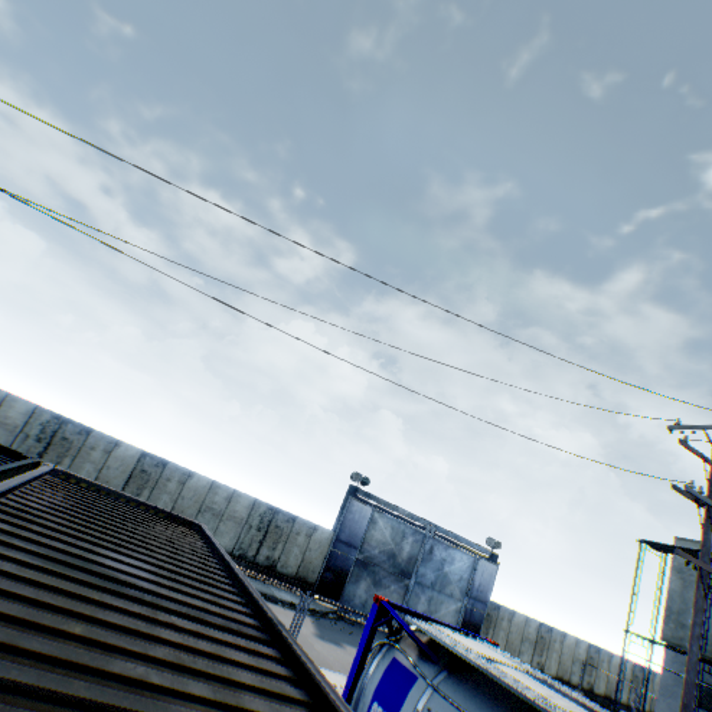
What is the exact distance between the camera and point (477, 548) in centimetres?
2982

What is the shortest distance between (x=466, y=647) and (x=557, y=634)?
3069 cm

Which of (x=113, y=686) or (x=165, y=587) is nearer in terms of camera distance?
(x=113, y=686)

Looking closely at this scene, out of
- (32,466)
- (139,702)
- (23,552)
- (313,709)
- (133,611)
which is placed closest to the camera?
(139,702)

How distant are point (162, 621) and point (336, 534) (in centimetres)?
2391

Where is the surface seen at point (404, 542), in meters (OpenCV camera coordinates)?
(2.81, 11.00, 27.26)

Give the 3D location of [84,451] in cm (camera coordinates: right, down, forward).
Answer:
(-1245, 440, 2098)

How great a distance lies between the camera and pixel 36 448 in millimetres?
20208

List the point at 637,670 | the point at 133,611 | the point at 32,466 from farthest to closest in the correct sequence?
1. the point at 637,670
2. the point at 32,466
3. the point at 133,611

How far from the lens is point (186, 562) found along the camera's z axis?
16.2 ft

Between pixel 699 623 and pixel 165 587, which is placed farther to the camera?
pixel 699 623

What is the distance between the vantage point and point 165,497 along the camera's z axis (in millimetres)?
22141

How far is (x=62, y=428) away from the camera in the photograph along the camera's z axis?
68.1 ft

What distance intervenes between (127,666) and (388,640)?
694 centimetres

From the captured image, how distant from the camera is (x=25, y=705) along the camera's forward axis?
1646 millimetres

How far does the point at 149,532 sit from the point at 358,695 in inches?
186

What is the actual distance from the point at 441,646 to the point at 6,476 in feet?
22.0

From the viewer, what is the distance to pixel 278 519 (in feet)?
79.9

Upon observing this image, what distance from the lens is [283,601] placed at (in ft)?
68.7

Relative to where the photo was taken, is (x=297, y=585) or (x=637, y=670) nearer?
(x=297, y=585)

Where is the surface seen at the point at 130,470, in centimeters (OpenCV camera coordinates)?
(-1066, 542, 2167)

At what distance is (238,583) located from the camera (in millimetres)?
4762

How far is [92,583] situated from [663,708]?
28.7m
